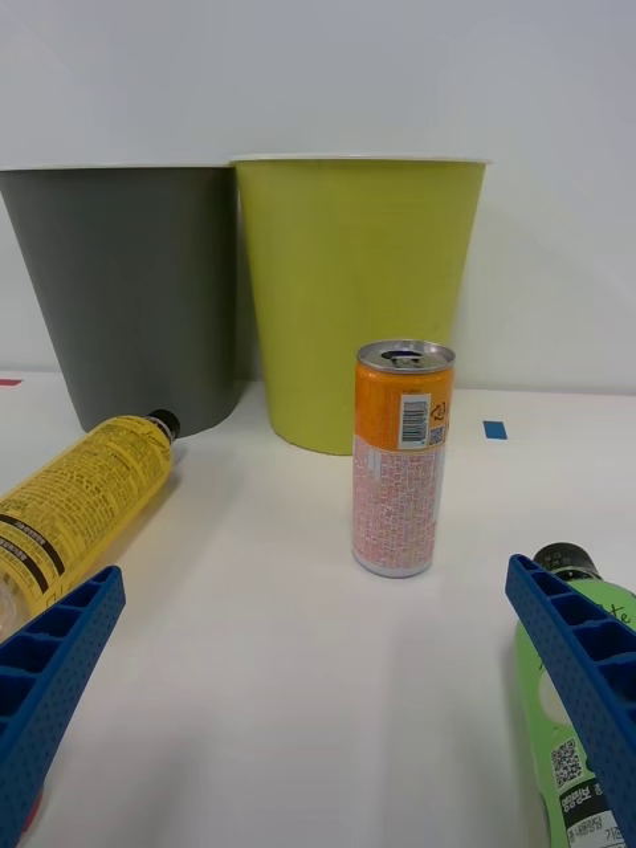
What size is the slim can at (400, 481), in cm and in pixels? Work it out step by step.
Real size ≈ 13.9 cm
Endpoints: (398, 578), (405, 341)
Size in pixels = √((405 − 398)² + (578 − 341)²) = 237 px
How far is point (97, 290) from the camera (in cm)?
39.6
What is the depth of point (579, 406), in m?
0.535
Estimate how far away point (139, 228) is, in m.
0.376
